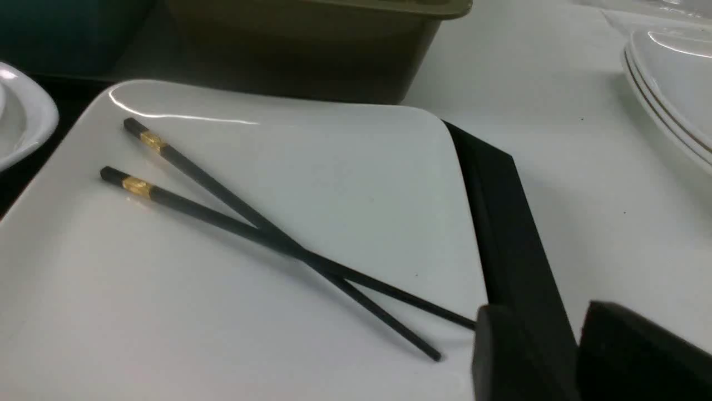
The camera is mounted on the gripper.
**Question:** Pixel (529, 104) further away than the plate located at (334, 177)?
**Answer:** Yes

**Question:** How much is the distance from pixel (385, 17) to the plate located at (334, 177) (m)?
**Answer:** That's roughly 0.111 m.

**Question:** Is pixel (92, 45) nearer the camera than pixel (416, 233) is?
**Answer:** No

